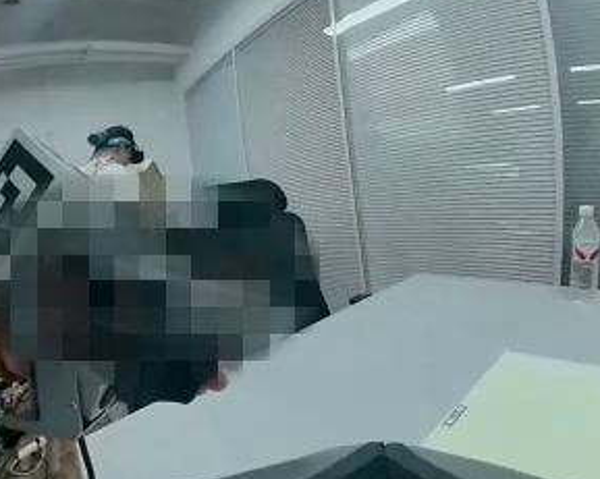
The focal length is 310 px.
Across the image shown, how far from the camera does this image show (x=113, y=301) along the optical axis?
149 mm

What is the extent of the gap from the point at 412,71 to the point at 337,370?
4.598ft

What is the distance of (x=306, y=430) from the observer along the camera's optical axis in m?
0.358

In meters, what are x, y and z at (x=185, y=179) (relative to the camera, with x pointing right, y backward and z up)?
(-1.161, -3.297, 0.619)

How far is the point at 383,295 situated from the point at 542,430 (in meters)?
0.639

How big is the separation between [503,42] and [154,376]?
149.4 cm

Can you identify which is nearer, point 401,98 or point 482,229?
point 482,229

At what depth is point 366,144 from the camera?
1628 mm

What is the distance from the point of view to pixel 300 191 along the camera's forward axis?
82.47 inches

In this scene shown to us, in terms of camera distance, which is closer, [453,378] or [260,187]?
[453,378]

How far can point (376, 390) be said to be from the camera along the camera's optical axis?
1.335ft

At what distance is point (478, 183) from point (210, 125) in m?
2.417

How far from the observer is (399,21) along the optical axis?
1.357 metres

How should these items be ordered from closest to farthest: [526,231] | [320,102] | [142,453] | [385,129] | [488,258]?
[142,453] < [526,231] < [488,258] < [385,129] < [320,102]

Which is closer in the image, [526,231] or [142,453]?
[142,453]

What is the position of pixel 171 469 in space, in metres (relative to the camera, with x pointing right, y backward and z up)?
(-0.179, -0.333, -0.274)

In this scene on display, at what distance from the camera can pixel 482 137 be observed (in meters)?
1.152

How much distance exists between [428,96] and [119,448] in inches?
61.70

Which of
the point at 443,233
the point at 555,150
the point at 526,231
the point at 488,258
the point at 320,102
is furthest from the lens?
the point at 320,102

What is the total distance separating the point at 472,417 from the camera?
0.772 feet

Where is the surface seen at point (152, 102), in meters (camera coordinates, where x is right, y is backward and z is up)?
(-1.533, -3.215, 1.408)

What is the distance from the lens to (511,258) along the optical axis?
1.119m

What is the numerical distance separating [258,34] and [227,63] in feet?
1.494
